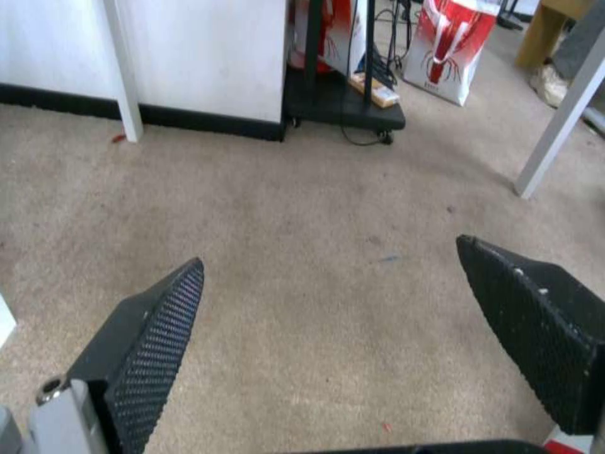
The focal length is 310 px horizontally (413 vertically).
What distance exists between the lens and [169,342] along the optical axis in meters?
0.096

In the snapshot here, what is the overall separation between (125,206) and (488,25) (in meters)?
1.364

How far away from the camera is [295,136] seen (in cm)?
100.2

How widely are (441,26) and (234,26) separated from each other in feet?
2.970

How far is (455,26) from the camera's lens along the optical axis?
1226 millimetres

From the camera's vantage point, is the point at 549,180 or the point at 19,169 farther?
the point at 549,180

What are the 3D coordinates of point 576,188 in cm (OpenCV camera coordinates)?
(94.6, -11.5, 105.6)

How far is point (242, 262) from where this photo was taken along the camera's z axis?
661mm

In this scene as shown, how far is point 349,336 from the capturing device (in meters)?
0.588

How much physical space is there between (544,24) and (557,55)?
281 millimetres

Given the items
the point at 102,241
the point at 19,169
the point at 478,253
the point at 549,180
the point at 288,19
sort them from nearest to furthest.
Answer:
1. the point at 478,253
2. the point at 102,241
3. the point at 19,169
4. the point at 288,19
5. the point at 549,180

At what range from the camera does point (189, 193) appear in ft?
2.540

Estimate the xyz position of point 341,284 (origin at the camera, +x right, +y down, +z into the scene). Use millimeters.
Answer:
(81, 85, 661)

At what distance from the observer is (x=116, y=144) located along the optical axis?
0.858 metres

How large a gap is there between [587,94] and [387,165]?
20.09 inches

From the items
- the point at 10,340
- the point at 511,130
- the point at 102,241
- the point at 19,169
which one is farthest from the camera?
the point at 511,130

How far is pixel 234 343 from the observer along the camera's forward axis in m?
0.546

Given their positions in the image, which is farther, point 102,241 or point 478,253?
point 102,241

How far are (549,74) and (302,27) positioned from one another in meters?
1.359

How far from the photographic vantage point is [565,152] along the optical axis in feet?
3.989

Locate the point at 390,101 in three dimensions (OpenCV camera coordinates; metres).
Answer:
(0.296, -0.336, 1.049)

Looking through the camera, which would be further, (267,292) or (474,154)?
(474,154)

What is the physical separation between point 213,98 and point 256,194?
28.6 centimetres
